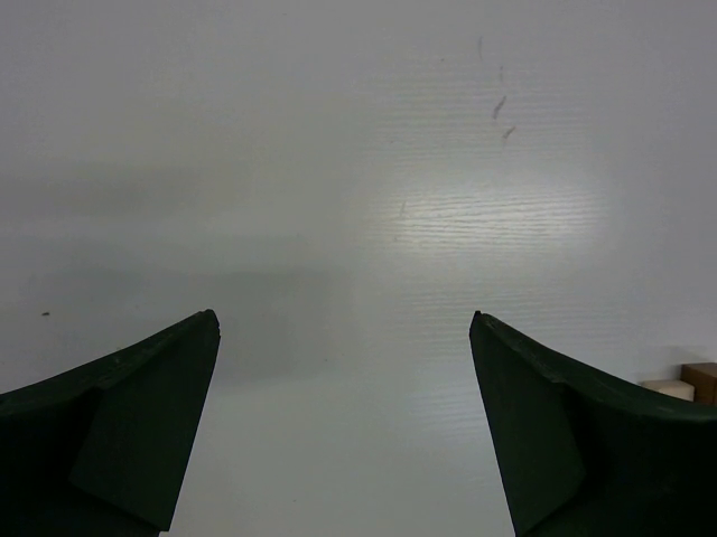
Q1. Give me the depth of pixel 543,408. In millimetres, please. Roughly is fine. Use a full sentence.
A1. The distance between the lens and pixel 543,408 is 91 millimetres.

Q2. distance pixel 631,386 and pixel 614,128
In millimetres, please. Roughly is fine. Use a full sentence.
A2. The Euclidean distance from pixel 631,386 to pixel 614,128 measures 262 millimetres.

Q3. I need to know: is pixel 614,128 nearer the camera than pixel 524,484 is? True or false?
A3. false

